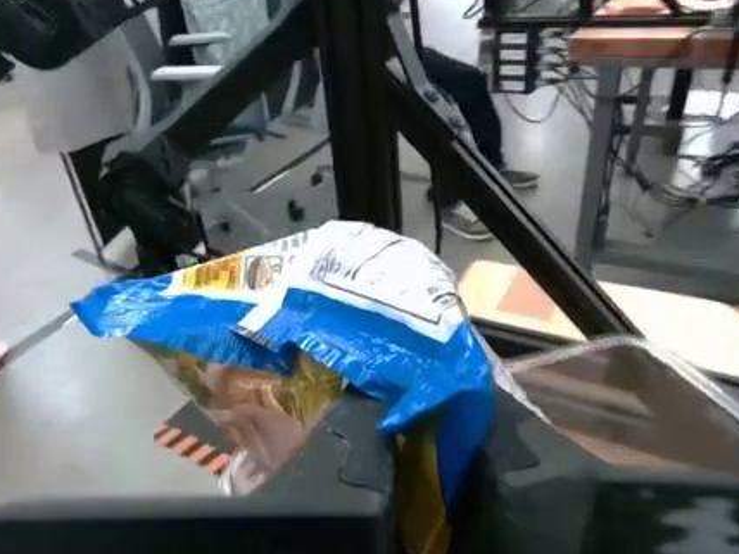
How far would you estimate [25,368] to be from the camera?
5.670 ft

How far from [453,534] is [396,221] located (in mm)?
315

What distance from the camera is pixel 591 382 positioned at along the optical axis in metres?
0.39

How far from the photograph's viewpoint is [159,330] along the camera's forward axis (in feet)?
0.36

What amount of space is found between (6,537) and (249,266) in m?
0.08

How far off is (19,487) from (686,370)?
151.4 centimetres

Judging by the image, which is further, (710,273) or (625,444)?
(710,273)

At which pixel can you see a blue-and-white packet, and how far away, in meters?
[311,323], 0.098 meters

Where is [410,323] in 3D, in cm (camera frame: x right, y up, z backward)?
(0.6, -0.8, -9.1)

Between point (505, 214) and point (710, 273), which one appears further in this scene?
point (710, 273)

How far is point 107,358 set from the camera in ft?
5.72

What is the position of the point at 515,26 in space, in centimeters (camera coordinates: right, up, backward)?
(43.9, 75.7, -172.7)

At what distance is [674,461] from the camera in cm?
35.4

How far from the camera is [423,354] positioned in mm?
88

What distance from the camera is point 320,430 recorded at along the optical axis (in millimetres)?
73

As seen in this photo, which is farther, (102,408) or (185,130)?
(102,408)

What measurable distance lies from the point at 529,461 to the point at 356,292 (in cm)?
4.4

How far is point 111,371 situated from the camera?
5.520 feet
